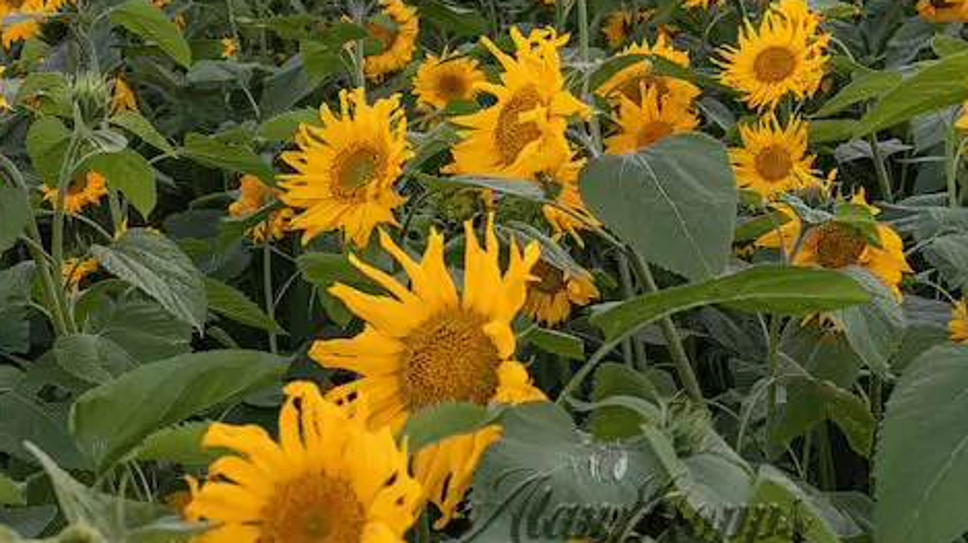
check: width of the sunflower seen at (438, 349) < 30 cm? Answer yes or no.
Yes
